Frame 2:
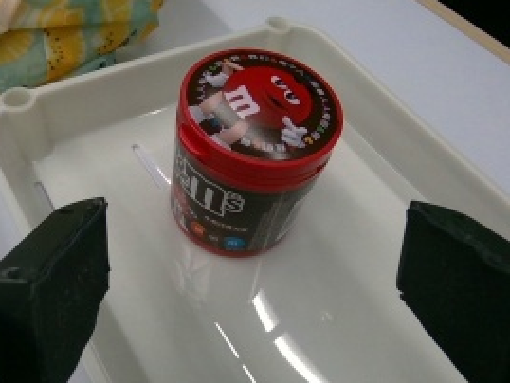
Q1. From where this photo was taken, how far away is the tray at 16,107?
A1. The tray at 16,107 sits about 19.2 cm away.

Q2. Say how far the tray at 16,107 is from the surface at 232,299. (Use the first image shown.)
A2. Looks like 14.1 cm.

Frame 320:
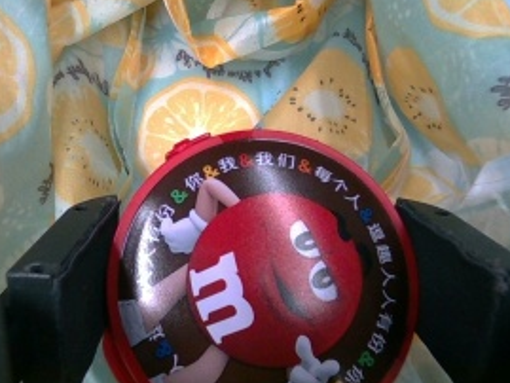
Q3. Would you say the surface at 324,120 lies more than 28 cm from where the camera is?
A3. Nope.

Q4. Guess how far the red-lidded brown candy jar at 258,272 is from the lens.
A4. Somewhere near 7.1 cm.

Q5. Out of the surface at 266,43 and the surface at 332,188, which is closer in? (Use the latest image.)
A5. The surface at 332,188 is the nearer one.

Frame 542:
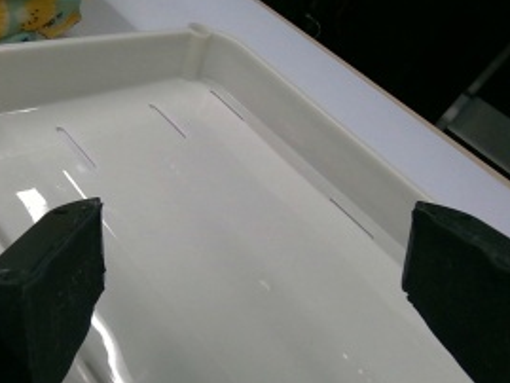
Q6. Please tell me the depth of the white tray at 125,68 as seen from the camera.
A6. Roughly 25.2 cm from the viewpoint.

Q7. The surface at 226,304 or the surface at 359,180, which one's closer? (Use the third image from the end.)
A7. The nearer one is the surface at 226,304.

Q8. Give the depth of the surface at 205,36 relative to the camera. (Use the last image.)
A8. It's 27.8 cm away.

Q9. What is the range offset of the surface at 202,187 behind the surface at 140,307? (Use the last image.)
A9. Something like 6.2 cm.

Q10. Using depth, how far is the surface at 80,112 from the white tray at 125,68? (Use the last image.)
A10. Roughly 4.3 cm in a straight line.

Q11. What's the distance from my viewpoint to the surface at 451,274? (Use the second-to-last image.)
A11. That's 7.5 cm.

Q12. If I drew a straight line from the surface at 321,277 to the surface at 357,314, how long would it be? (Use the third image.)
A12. I get 2.4 cm.

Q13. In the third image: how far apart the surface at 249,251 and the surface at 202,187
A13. It comes to 4.6 cm.

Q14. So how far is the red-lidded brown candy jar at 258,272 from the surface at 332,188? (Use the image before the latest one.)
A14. The distance is about 2.0 cm.

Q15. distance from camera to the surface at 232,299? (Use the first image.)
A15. Approximately 19.4 cm.

